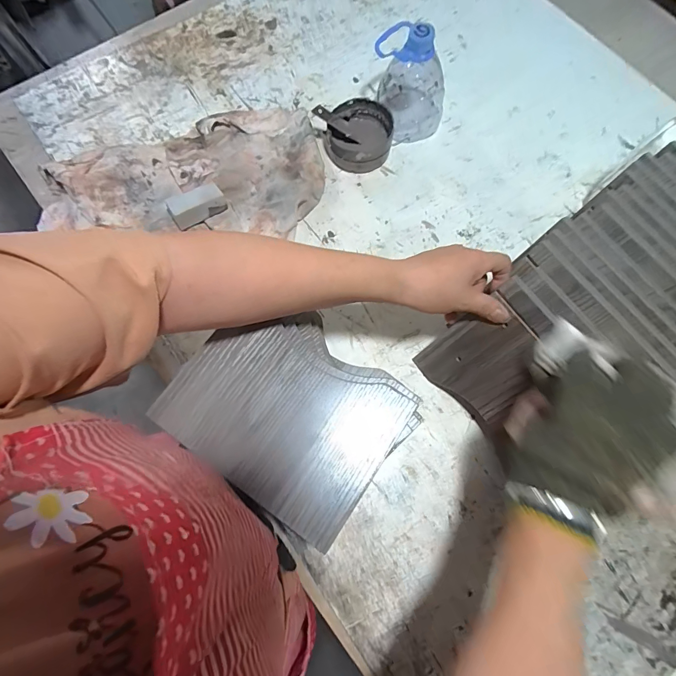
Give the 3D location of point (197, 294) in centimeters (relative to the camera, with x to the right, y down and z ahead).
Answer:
(-10.1, -3.1, 26.8)

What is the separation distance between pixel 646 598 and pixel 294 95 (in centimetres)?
78.7

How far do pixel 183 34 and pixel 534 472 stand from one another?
32.12 inches

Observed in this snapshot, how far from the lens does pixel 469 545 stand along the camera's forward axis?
400 millimetres

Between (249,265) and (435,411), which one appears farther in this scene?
(435,411)

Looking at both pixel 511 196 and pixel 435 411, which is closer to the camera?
pixel 435 411

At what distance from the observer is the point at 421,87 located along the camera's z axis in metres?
0.57

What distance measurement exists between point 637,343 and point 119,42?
33.42 inches

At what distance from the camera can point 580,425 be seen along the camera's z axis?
26.9 centimetres

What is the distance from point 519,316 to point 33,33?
1.87 meters

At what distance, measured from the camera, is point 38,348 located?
0.19 metres

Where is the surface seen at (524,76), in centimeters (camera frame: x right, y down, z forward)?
(30.3, -42.5, 60.7)

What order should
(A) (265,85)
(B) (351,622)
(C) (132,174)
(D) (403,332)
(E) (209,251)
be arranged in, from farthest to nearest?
(A) (265,85) > (C) (132,174) > (D) (403,332) > (B) (351,622) > (E) (209,251)

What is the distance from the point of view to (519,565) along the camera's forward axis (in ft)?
0.85

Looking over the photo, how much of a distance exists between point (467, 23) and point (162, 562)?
2.789 feet

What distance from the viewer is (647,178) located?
1.243ft

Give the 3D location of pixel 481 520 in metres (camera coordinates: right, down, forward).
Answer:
(0.156, 0.198, 0.406)

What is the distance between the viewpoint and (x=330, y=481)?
12.39 inches

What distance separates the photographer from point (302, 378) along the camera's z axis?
13.42 inches

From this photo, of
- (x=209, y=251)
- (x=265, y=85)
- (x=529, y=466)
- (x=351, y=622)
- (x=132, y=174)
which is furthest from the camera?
(x=265, y=85)

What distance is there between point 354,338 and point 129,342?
0.900ft

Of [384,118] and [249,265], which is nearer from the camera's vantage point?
[249,265]

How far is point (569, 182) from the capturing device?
1.788ft
